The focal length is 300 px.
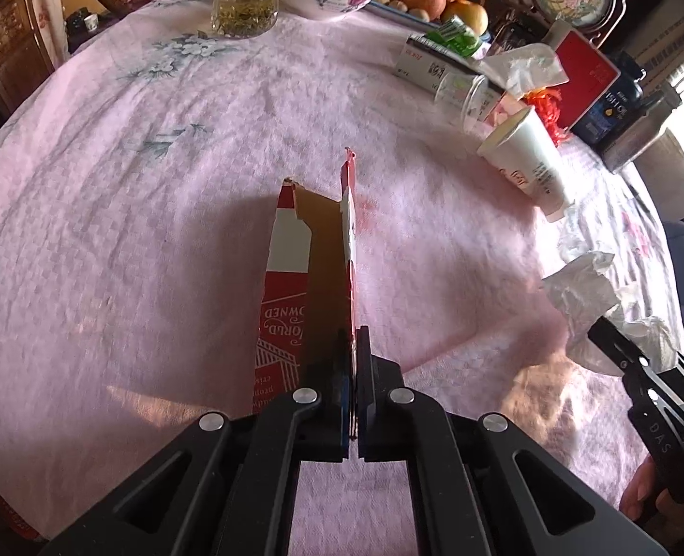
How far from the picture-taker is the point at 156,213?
0.132 m

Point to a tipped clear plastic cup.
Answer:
[465,93]

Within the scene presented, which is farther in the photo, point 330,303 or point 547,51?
point 547,51

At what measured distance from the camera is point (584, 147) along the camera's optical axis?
1.010 ft

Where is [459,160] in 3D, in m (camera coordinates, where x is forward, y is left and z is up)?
(0.203, -0.090, 0.089)

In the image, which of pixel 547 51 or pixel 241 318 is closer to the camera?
pixel 241 318

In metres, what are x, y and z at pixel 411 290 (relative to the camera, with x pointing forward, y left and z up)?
(0.153, -0.036, -0.007)

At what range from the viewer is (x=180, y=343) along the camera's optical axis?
0.116 meters

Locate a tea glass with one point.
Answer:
[244,1]

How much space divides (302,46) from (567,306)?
0.979ft

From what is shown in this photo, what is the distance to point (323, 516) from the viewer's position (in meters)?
0.100

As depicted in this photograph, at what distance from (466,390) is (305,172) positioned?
14.9 cm

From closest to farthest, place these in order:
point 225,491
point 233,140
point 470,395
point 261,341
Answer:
1. point 225,491
2. point 261,341
3. point 470,395
4. point 233,140

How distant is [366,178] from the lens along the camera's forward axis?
17.3 cm

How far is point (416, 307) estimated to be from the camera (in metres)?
0.150

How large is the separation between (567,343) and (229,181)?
0.217 meters

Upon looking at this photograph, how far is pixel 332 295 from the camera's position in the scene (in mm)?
120

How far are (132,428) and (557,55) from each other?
0.512m

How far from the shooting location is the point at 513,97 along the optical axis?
20.0cm
